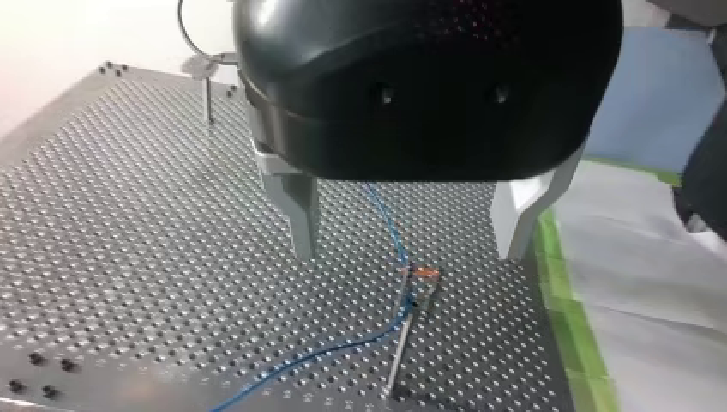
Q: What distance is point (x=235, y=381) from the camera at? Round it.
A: 51 cm
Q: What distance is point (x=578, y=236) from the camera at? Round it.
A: 81 cm
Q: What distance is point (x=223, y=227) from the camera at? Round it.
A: 69 cm
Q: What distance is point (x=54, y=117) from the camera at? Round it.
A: 83 cm
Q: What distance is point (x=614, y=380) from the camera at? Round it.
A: 58 cm
